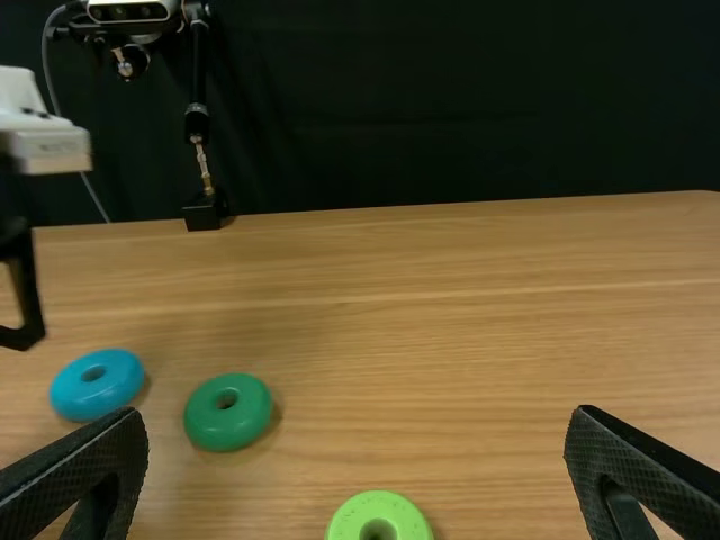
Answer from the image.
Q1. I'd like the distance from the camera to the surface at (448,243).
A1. About 50.9 centimeters.

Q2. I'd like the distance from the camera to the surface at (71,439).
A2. About 7.6 centimeters.

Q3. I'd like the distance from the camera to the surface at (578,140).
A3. About 68.2 centimeters.

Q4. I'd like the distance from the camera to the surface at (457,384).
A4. About 31.7 centimeters.

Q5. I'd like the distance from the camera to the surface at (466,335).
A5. About 36.3 centimeters.

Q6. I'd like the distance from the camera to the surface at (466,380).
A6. About 31.9 centimeters.

